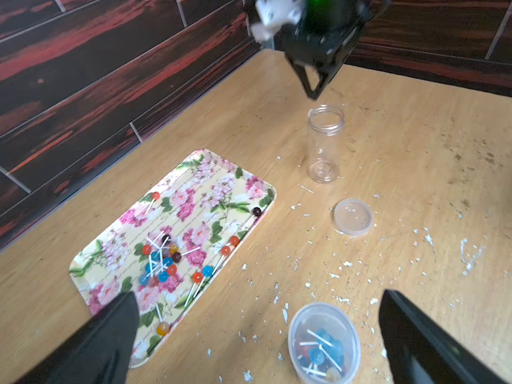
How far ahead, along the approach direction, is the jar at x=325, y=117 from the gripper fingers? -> ~29.5 cm
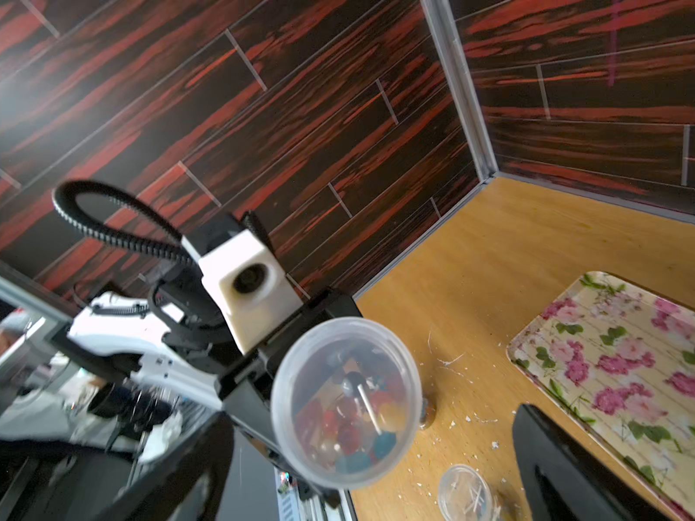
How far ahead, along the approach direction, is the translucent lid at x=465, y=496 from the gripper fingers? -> ~11.0 cm
